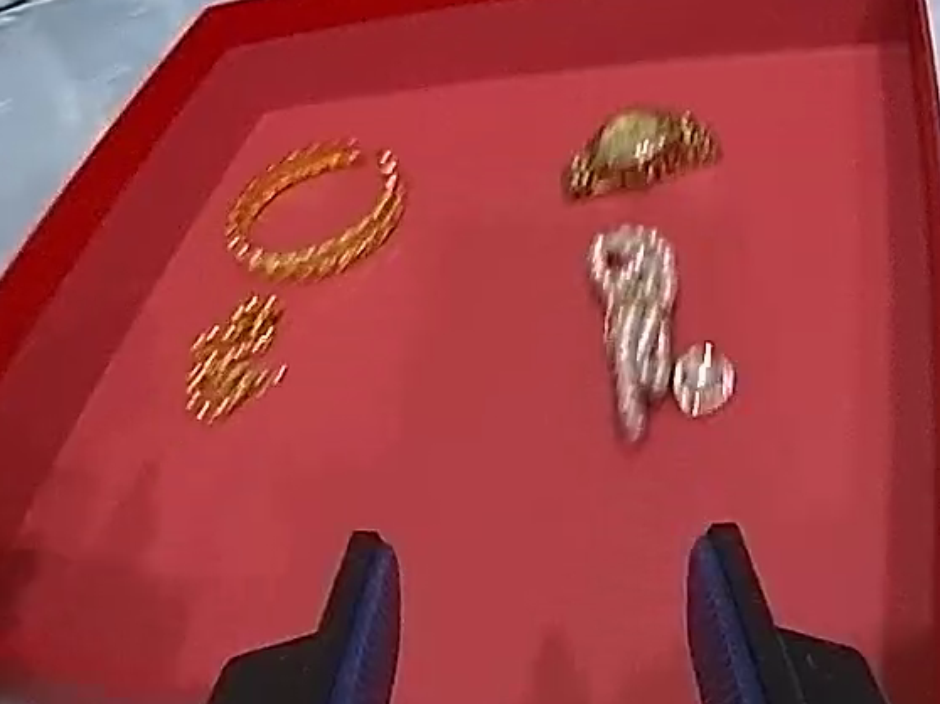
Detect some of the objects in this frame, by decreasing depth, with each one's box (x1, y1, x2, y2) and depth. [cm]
gold jewelry piece: [226, 140, 404, 283], 30.3 cm
gold jewelry piece: [187, 293, 286, 423], 28.4 cm
gold jewelry piece: [564, 108, 719, 199], 28.0 cm
gold jewelry piece: [590, 226, 677, 443], 25.6 cm
gold jewelry piece: [670, 342, 736, 419], 23.1 cm

